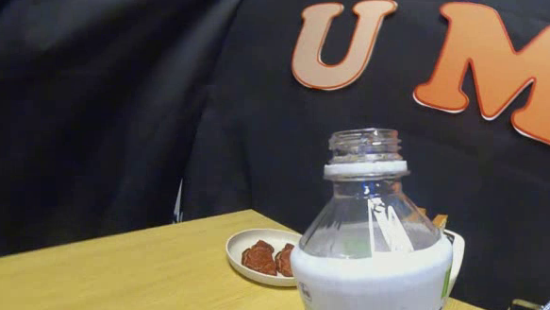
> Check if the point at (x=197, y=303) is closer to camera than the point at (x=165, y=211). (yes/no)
yes
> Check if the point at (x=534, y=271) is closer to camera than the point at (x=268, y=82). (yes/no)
yes
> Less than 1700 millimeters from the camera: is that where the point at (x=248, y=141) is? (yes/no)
yes
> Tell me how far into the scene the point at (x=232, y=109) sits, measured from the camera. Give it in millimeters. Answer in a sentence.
The camera is separated from the point at (x=232, y=109) by 957 millimeters.
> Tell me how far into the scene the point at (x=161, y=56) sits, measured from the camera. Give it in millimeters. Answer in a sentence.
As far as I can tell, the point at (x=161, y=56) is 911 millimeters from the camera.
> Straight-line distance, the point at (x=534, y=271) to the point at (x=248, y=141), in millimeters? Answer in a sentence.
The distance from the point at (x=534, y=271) to the point at (x=248, y=141) is 794 millimeters.
